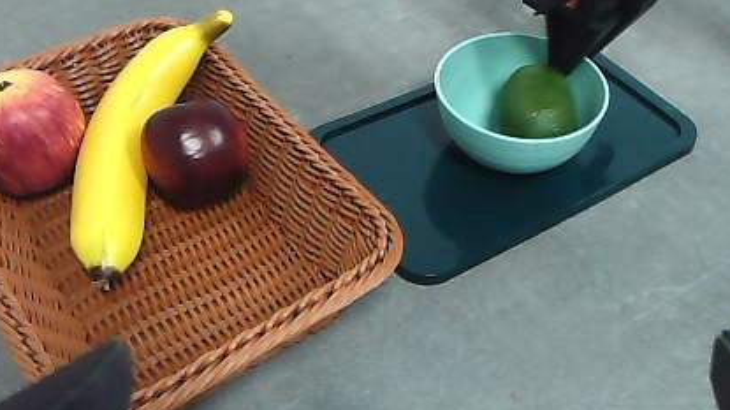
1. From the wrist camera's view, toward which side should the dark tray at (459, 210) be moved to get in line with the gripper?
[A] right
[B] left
[B] left
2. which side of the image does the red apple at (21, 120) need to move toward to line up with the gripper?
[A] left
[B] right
[B] right
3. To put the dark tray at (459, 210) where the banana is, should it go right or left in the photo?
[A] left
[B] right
[A] left
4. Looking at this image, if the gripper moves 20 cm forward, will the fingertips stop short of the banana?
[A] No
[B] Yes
[B] Yes
